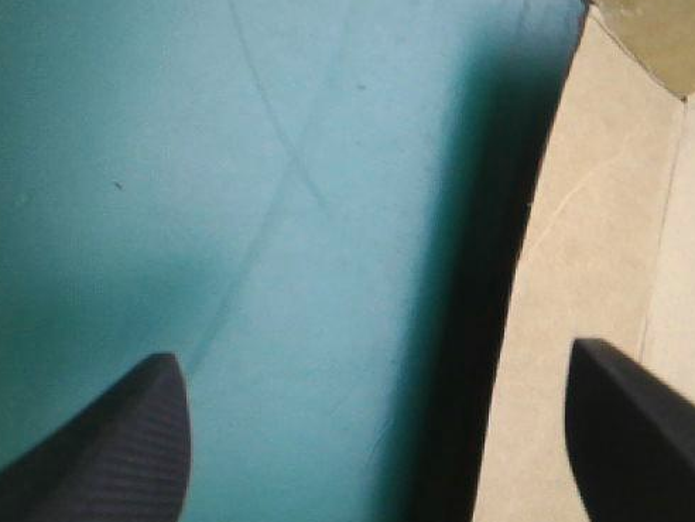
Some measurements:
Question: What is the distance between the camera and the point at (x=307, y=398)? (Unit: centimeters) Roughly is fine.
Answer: 23 cm

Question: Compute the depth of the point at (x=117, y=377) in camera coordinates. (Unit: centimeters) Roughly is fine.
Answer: 21 cm

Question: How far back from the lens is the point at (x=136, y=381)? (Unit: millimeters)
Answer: 107 mm

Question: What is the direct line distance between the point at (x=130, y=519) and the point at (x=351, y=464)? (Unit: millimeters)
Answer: 152 mm

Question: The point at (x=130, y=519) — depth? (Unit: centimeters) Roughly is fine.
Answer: 10 cm

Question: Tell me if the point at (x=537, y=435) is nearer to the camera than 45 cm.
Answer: yep

